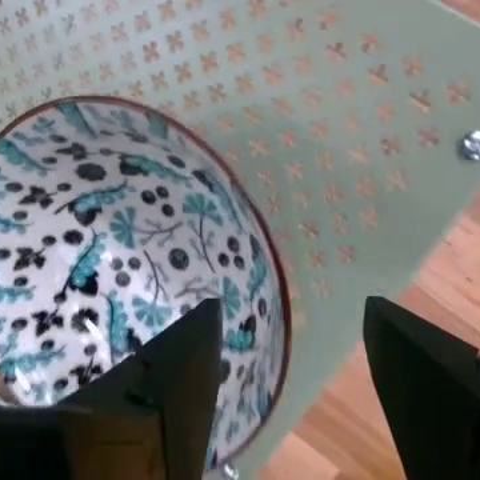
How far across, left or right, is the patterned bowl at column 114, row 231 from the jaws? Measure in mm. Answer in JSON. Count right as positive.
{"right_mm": -68}
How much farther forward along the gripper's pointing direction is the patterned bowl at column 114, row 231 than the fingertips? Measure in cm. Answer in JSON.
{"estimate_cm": 7}
